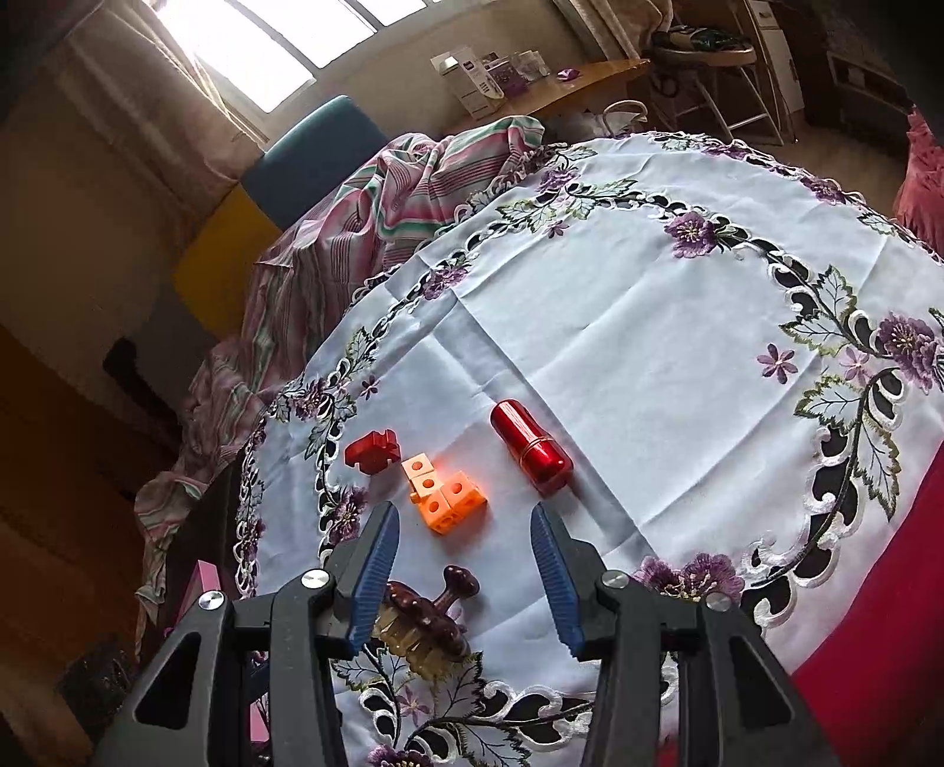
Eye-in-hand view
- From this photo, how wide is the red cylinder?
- 2.5 cm
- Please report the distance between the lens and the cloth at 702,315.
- 20.5 cm
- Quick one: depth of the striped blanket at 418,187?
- 47.4 cm
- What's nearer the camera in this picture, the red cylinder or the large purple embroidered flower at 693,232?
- the red cylinder
